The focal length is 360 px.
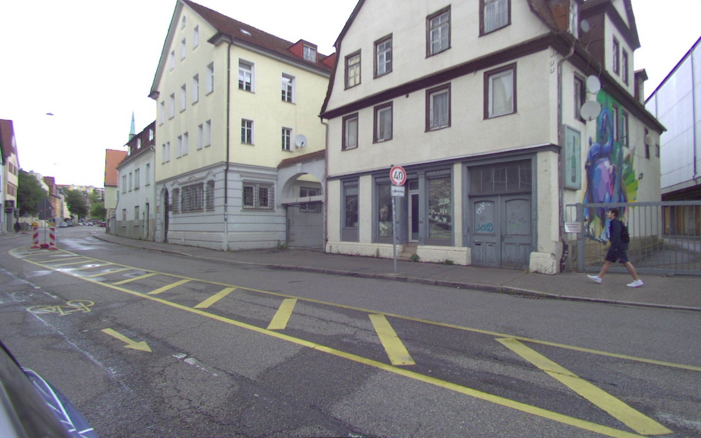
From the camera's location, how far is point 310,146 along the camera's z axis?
2248 centimetres

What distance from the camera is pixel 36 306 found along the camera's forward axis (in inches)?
261

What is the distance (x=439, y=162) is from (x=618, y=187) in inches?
312

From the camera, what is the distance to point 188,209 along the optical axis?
22623 mm

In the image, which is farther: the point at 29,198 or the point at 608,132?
the point at 29,198

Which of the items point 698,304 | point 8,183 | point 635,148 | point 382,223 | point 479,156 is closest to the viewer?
point 698,304

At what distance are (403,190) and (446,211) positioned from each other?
113 inches

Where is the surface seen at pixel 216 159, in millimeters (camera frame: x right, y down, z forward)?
(-6816, -3019, 19347)

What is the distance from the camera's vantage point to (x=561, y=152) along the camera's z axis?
1079 cm

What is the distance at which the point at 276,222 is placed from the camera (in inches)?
828

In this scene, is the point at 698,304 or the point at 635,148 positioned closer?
the point at 698,304

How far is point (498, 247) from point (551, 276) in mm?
2023

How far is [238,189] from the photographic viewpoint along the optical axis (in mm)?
19589

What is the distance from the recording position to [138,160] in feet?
104

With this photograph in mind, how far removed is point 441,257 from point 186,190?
17305mm

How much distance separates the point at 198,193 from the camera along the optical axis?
21.7 meters

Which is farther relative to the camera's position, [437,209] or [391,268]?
[437,209]

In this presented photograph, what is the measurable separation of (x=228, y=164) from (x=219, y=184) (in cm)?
115

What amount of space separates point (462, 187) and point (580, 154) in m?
3.75

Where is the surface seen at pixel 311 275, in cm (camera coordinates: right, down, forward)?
(-105, 175, 1130)

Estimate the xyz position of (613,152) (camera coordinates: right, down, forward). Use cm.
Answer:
(1075, -256, 1457)

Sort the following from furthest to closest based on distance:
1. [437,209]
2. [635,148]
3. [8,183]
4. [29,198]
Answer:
[29,198] > [8,183] > [635,148] > [437,209]

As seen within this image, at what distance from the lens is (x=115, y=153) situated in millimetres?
58513
